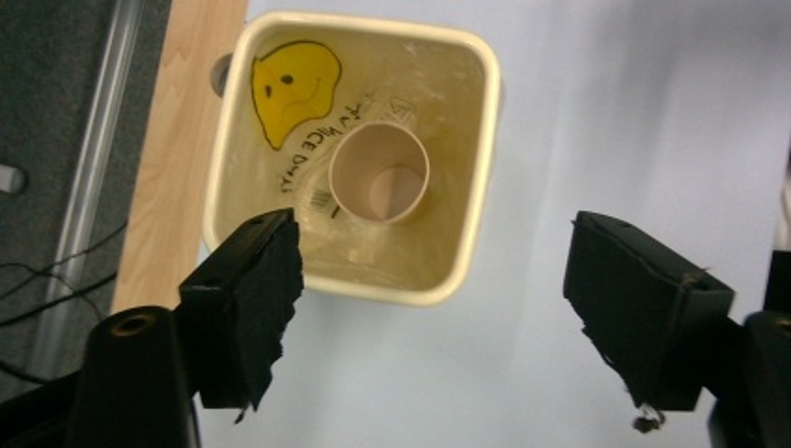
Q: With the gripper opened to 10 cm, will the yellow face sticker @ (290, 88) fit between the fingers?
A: yep
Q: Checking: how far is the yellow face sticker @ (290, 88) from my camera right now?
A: 10.9 in
